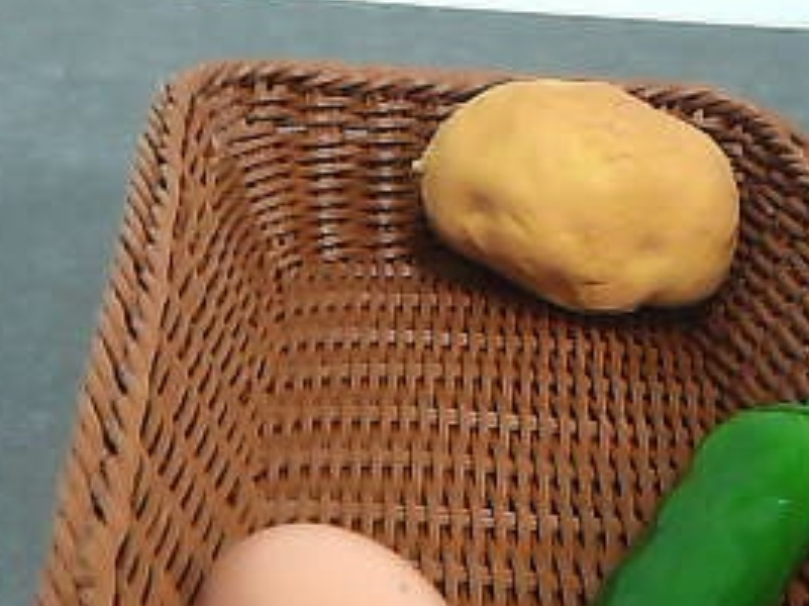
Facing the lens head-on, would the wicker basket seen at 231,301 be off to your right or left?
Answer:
right
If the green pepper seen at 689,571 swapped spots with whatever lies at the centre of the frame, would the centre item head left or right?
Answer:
right
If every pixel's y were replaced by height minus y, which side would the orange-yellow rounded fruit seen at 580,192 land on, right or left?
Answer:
right
